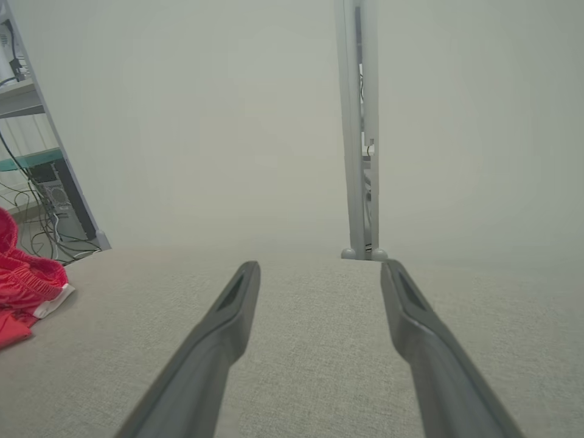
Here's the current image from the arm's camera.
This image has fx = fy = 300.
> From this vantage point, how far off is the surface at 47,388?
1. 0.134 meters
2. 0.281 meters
2.
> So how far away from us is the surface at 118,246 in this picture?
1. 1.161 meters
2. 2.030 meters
1.
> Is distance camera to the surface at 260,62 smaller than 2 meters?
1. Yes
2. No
1.
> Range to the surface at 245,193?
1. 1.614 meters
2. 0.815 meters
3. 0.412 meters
2.
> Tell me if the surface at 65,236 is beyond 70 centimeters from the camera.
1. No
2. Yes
2.
